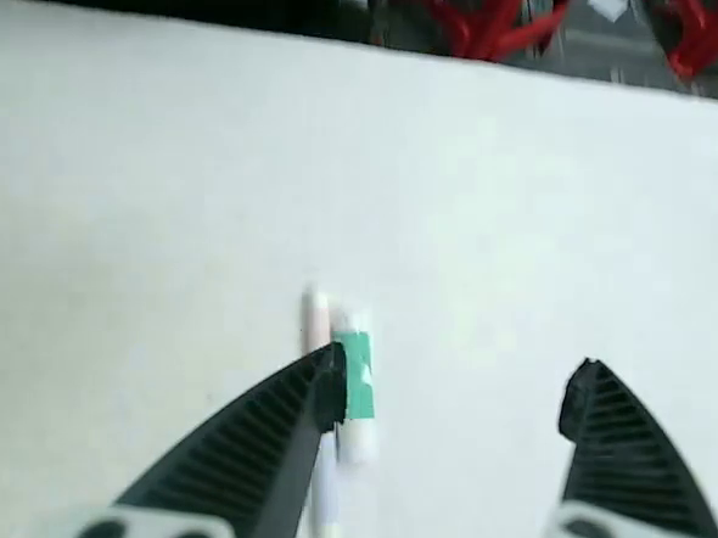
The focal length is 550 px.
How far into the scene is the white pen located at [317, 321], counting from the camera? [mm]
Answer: 328
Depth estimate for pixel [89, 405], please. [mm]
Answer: 291
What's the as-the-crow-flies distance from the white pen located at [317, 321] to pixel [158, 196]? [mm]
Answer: 123
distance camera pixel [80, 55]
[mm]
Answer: 363
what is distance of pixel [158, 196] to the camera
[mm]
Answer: 338
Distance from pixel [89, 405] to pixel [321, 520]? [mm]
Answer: 137
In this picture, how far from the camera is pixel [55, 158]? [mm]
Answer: 335
